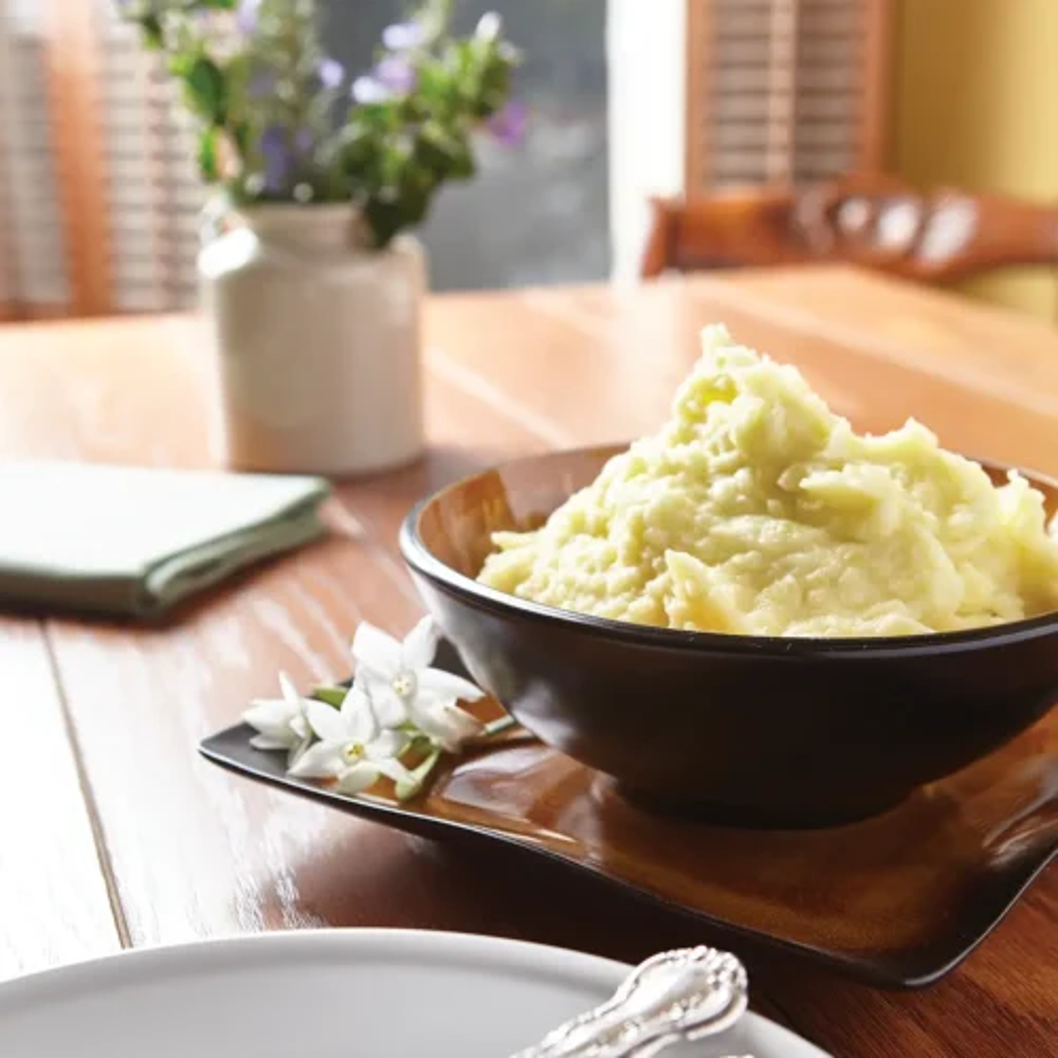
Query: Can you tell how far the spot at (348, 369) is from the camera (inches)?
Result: About 44.3 inches from the camera.
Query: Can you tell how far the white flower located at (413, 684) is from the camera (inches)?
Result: About 30.6 inches from the camera.
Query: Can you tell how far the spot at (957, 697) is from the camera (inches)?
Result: About 27.2 inches from the camera.
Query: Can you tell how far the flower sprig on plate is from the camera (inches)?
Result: About 30.1 inches from the camera.
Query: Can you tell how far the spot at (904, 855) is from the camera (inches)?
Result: About 28.0 inches from the camera.
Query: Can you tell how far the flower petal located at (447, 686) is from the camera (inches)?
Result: About 30.6 inches from the camera.
